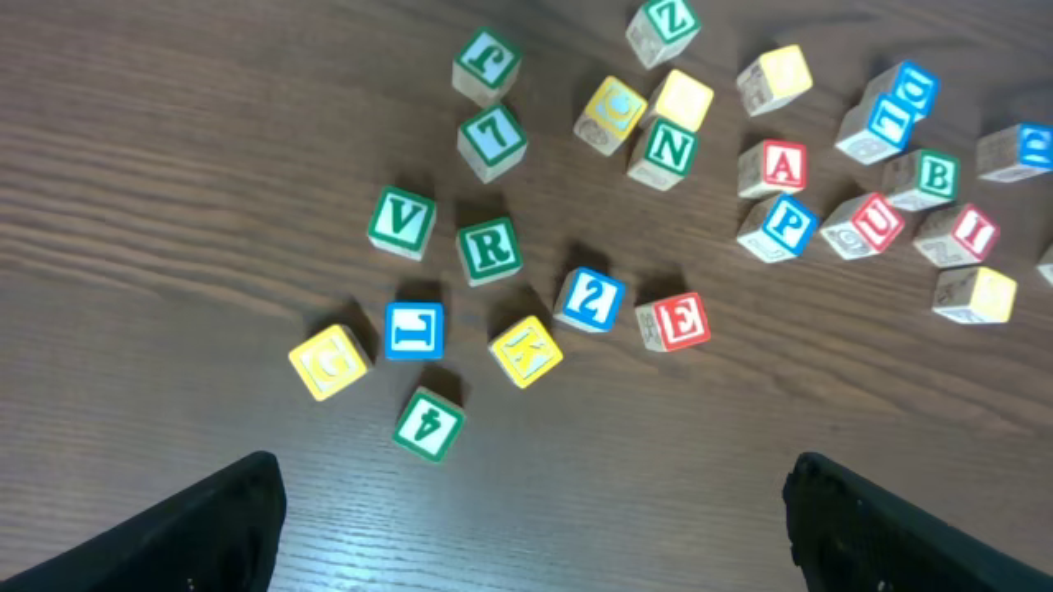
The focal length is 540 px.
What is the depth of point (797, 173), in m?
0.333
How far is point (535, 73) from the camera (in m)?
0.342
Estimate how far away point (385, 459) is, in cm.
30.7
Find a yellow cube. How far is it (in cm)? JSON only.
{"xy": [681, 99], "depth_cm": 32.5}
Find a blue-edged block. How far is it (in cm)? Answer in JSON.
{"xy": [415, 319], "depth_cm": 28.7}
